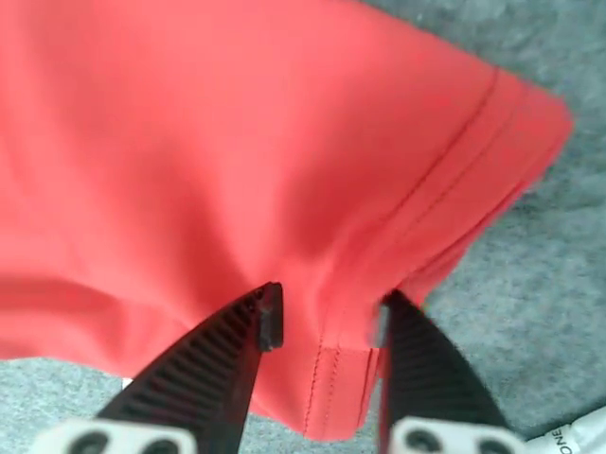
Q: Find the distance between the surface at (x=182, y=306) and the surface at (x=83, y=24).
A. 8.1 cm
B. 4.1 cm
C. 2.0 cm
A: A
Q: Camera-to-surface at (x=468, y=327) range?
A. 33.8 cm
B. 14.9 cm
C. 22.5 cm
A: B
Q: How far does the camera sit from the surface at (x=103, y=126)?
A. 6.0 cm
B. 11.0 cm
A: B
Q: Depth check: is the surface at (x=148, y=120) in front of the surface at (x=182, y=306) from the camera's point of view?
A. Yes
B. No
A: A
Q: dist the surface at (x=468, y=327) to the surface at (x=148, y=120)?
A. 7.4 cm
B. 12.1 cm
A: B
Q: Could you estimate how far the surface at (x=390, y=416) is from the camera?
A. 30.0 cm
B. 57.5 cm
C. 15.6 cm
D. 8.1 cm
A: D
